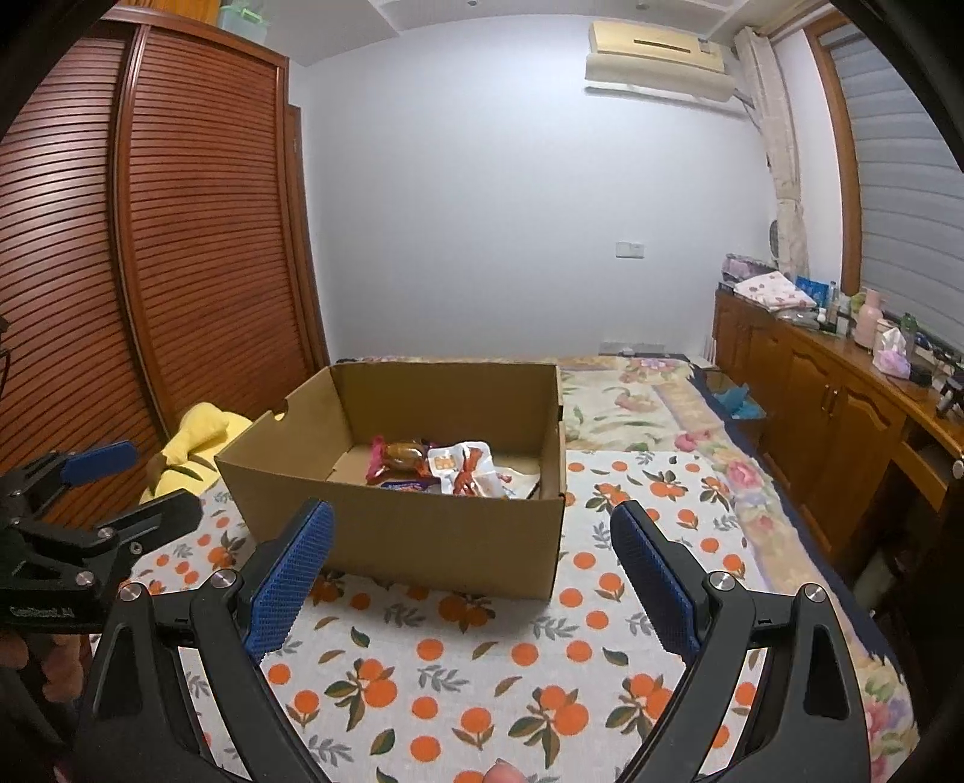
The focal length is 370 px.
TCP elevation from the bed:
19.3 cm
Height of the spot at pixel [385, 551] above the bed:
5.1 cm
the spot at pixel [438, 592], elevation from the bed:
0.0 cm
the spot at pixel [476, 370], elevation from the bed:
11.1 cm
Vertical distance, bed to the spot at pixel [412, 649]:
0.0 cm
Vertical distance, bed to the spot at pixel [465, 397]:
7.6 cm
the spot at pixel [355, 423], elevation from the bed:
3.2 cm
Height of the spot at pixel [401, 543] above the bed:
6.5 cm
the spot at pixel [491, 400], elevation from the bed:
7.2 cm
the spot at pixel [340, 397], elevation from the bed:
7.2 cm
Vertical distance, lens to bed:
28.3 cm
